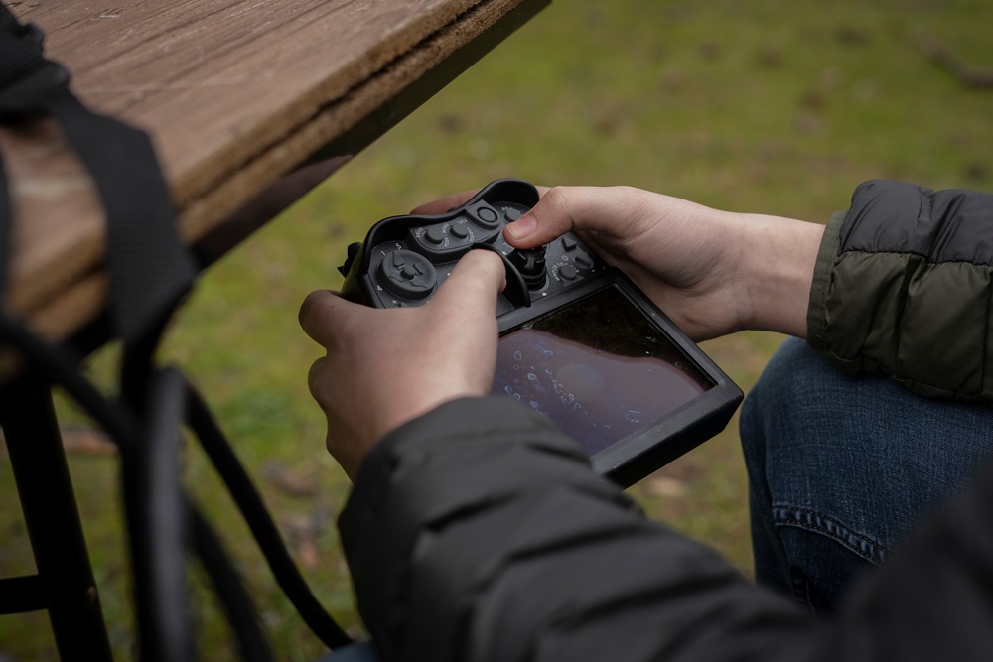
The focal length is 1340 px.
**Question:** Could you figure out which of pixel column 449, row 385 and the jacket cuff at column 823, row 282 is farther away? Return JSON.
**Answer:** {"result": "jacket cuff at column 823, row 282"}

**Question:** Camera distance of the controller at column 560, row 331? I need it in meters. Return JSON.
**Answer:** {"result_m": 0.665}

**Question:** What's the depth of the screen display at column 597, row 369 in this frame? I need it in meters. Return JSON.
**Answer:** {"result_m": 0.655}

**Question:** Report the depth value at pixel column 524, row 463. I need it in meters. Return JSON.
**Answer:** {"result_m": 0.502}

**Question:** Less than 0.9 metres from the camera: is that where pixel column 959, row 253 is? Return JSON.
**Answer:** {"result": true}

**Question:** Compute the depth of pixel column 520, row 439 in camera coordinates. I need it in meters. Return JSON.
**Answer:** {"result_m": 0.510}

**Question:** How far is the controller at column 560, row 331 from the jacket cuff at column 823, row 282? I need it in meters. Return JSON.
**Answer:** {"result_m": 0.143}

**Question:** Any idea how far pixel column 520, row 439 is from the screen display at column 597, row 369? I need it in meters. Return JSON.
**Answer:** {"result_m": 0.152}

